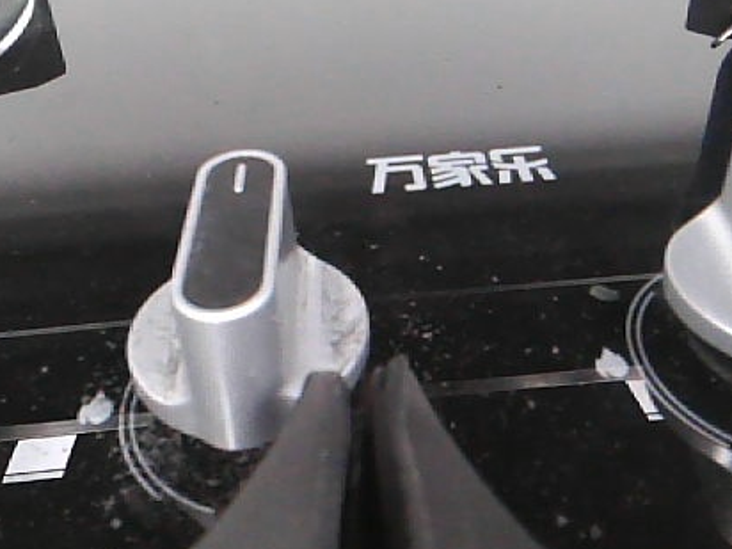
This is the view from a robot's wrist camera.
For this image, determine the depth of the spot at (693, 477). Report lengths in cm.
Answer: 16.2 cm
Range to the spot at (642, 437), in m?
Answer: 0.169 m
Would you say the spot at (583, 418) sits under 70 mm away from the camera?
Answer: no
